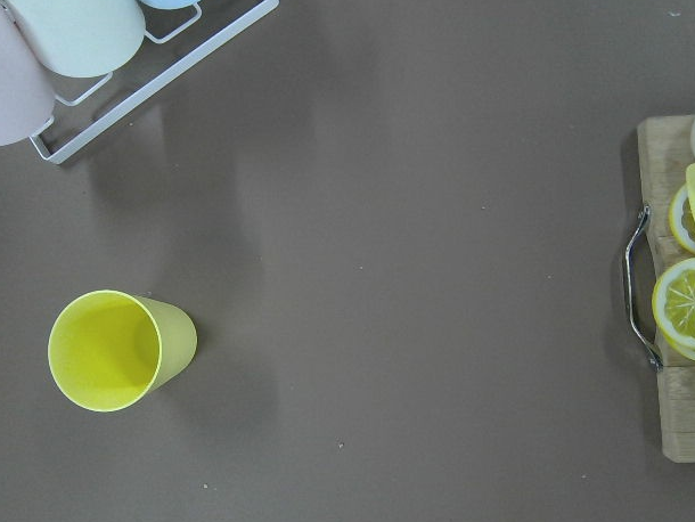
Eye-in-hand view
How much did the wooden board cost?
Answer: The photo doesn't show what the board cost, so I can't tell.
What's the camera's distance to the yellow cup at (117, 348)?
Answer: 0.388 metres
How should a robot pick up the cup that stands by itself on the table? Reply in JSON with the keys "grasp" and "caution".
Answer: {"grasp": "Close the gripper on opposite sides of the cup, or pinch its rim with one finger inside.", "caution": "Use light force so the cup does not bend or tip over."}
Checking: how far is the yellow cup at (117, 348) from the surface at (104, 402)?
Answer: 0.059 metres
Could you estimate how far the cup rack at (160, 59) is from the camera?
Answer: 0.425 metres
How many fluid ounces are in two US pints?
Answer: Two US pints hold 32 US fluid ounces.
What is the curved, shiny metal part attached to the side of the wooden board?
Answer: A handle
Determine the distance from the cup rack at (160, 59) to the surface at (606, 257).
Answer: 0.372 metres
